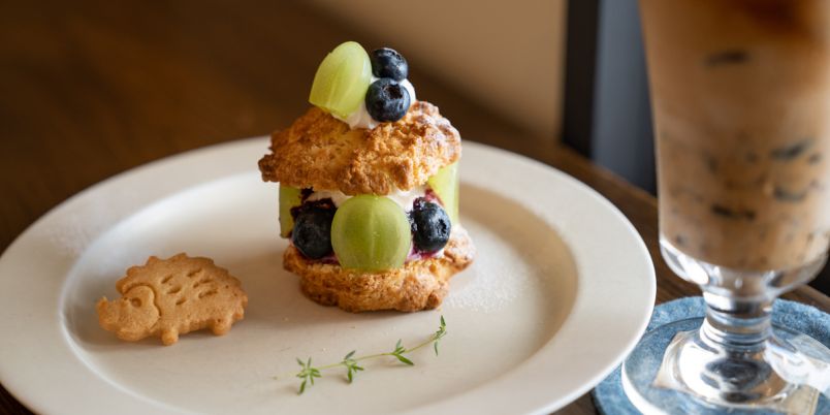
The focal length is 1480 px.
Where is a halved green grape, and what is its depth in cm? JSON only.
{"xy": [371, 233], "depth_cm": 49.7}
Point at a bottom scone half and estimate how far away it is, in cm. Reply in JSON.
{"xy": [384, 284], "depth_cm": 50.9}
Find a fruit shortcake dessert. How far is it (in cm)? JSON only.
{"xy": [369, 188], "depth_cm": 49.5}
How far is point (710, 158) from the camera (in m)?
0.43
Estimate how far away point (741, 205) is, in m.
0.43
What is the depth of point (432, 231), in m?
0.51
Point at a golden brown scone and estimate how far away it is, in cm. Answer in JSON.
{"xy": [362, 153], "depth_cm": 49.9}
